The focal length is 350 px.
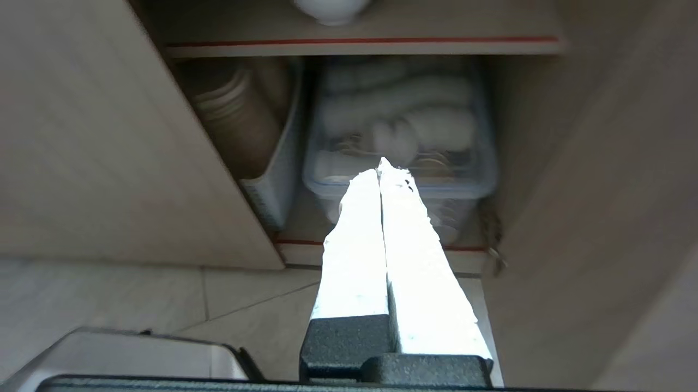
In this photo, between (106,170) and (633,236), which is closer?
(633,236)

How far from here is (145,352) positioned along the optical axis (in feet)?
1.577

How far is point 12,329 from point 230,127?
706 millimetres

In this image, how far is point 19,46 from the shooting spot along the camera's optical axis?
30.2 centimetres

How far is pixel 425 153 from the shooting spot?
24.71 inches

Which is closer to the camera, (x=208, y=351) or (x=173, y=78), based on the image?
(x=173, y=78)

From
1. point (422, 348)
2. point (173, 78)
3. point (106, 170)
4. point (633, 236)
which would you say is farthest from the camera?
point (106, 170)

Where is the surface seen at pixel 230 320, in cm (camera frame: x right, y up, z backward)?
(-25.9, -26.3, -74.5)

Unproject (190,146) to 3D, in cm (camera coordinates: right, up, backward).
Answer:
(-18.8, 5.8, -40.8)

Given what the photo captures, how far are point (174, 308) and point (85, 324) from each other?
195mm

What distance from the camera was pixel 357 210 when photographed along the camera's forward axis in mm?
106

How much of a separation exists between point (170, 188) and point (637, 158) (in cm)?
52.4

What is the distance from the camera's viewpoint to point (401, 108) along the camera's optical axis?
0.643m

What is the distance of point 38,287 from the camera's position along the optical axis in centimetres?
81.7

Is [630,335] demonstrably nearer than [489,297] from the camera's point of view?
Yes

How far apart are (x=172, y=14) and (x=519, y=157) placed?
1.704 feet

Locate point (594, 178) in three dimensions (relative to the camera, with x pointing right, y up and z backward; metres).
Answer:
(0.227, 0.017, -0.327)

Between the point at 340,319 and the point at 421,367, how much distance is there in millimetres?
19

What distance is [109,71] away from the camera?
319 millimetres

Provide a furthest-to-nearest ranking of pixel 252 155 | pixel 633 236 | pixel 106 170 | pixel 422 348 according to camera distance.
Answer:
1. pixel 252 155
2. pixel 106 170
3. pixel 633 236
4. pixel 422 348

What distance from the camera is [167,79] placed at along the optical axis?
32.3cm

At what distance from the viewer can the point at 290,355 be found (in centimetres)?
69.7

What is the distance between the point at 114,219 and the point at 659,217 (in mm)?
718
